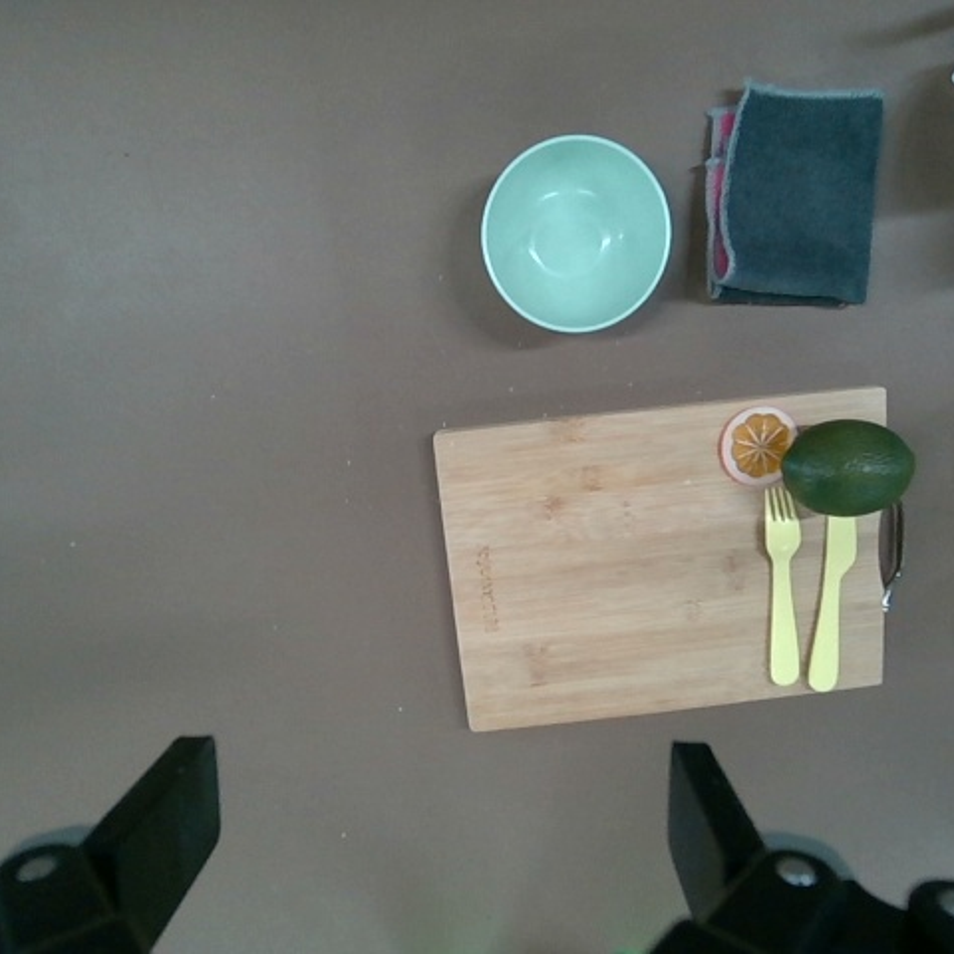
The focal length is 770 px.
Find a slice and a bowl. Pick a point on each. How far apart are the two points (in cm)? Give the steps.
Slice: at (760, 436), depth: about 54.9 cm
Bowl: at (573, 229), depth: about 51.8 cm
Offset across the image: about 19.4 cm
Depth offset = 54.9 - 51.8 = 3.1 cm
Straight-line distance = sqrt(offset across the image^2 + depth offset^2) = sqrt(19.4^2 + 3.1^2) = 19.6 cm
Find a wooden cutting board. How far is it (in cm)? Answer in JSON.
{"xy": [609, 571], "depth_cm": 57.4}
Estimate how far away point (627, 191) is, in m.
0.491
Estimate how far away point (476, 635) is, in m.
0.581
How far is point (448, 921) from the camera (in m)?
0.651
